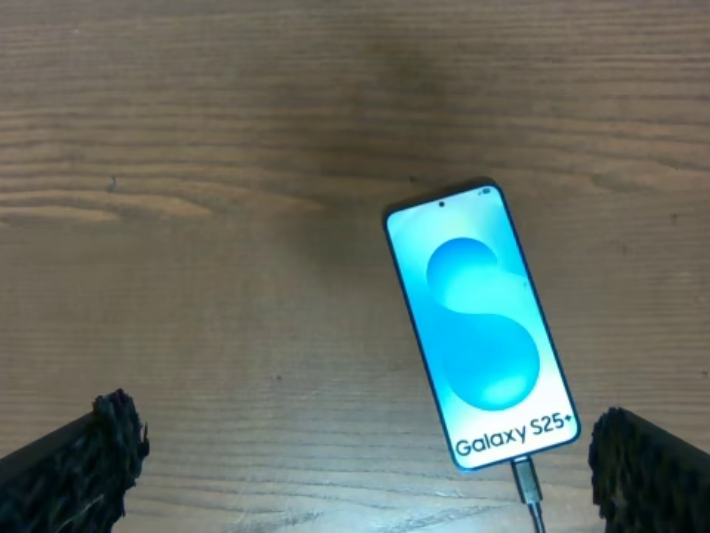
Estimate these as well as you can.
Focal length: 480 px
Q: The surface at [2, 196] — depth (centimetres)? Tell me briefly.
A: 32.4 centimetres from the camera.
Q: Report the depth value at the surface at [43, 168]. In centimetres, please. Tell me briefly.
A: It's 32.5 centimetres away.
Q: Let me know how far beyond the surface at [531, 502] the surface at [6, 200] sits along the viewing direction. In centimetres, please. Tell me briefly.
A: The surface at [6, 200] is farther by 5.7 centimetres.
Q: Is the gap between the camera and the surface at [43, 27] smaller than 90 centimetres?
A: yes
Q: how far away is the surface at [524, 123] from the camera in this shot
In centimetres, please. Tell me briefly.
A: Roughly 30.7 centimetres from the viewpoint.
